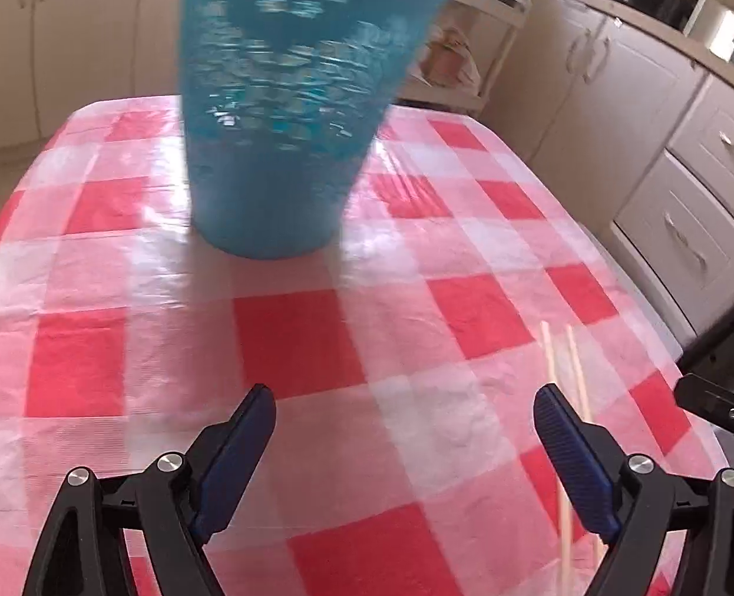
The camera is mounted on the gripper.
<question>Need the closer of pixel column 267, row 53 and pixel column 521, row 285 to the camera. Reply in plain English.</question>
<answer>That's pixel column 267, row 53.</answer>
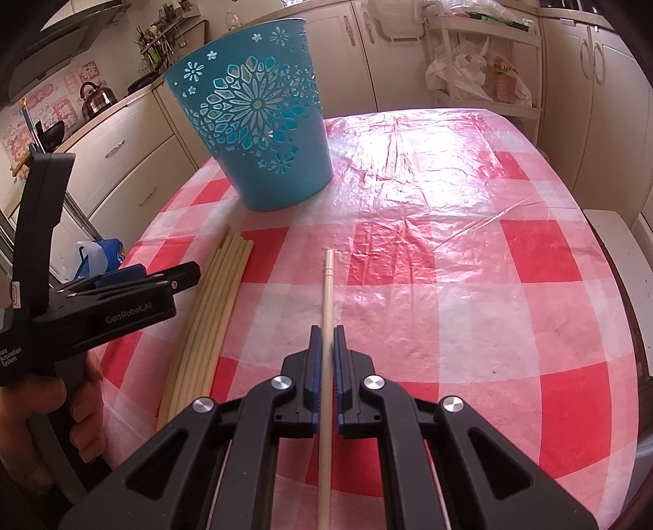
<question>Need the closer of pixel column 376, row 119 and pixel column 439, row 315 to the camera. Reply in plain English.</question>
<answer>That's pixel column 439, row 315.</answer>
